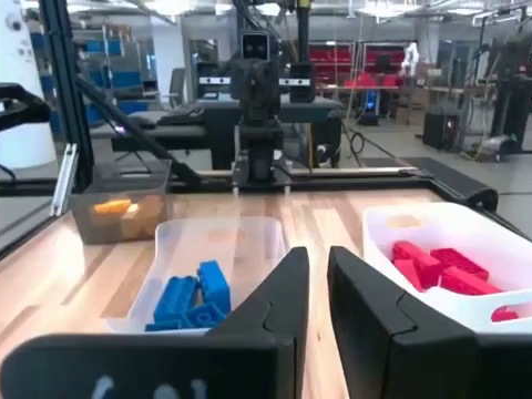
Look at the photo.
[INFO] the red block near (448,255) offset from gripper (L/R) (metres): 0.19 to the right
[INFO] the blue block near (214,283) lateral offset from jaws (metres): 0.08 to the left
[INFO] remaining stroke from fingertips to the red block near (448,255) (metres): 0.30
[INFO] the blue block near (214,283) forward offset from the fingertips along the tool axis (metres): 0.22
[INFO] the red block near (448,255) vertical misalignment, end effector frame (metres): 0.16 down
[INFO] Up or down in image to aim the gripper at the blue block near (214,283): down
